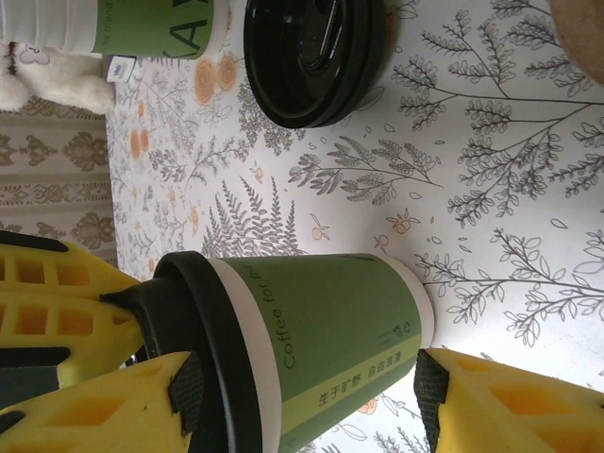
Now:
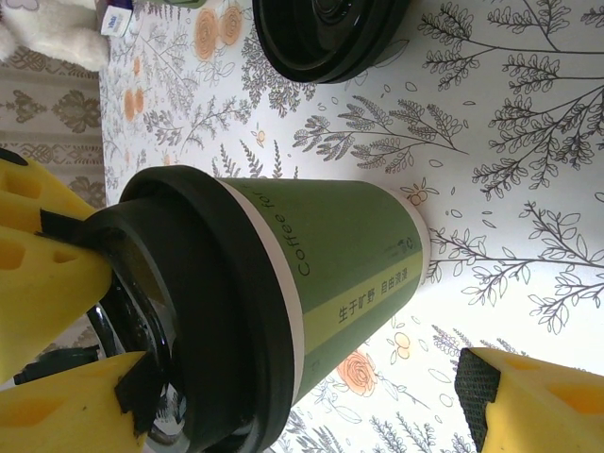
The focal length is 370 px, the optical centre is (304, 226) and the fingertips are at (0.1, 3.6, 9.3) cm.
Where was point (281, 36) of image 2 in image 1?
[272, 87]
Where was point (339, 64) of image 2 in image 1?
[324, 111]
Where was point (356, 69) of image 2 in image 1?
[340, 115]
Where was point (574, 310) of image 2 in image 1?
[543, 324]
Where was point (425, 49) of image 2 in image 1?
[398, 95]
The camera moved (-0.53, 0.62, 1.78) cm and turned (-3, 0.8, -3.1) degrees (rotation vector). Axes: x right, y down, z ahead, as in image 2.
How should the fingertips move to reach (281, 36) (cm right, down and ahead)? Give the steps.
Same point in image 1: (272, 87)
Lens distortion: small
Corrected for the turn = (272, 87) rotated by (3, -0.8, 3.1) degrees = (274, 63)
Shift in y = 63 - 36 = 27 px
Pixels from centre = 63 - 226 = -163 px
Depth = (focal length * move down - pixels from centre * move ahead) / shift = (370 * 0.62 - (-163) * 1.78) / 27 = (229.4 - (-290.14)) / 27 = 519.54 / 27 = 19.2 cm
Right of the camera = (x - centre x) * depth / focal length = (281 - 304) * 19.2 / 370 = -1.2 cm
Down from the camera = (y - centre y) * depth / focal length = (36 - 226) * 19.2 / 370 = -9.9 cm
Offset = (right, down, depth) - fingertips = (-1.2, -9.9, 19.2) - (0.1, 3.6, 9.3) = (-1.3, -13.5, 9.9) cm
Between the fingers? no
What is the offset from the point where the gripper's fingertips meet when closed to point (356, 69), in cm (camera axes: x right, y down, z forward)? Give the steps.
Same point in image 1: (340, 115)
Lens distortion: small
Corrected for the turn = (340, 115) rotated by (3, -0.8, 3.1) degrees = (342, 96)
Shift in y = 96 - 69 = 27 px
Pixels from centre = 96 - 226 = -130 px
Depth = (focal length * move down - pixels from centre * move ahead) / shift = (370 * 0.62 - (-130) * 1.78) / 27 = (229.4 - (-231.4)) / 27 = 460.8 / 27 = 17.1 cm
Right of the camera = (x - centre x) * depth / focal length = (356 - 304) * 17.1 / 370 = 2.4 cm
Down from the camera = (y - centre y) * depth / focal length = (69 - 226) * 17.1 / 370 = -7.3 cm
Offset = (right, down, depth) - fingertips = (2.4, -7.3, 17.1) - (0.1, 3.6, 9.3) = (2.3, -10.9, 7.8) cm
Between the fingers? no
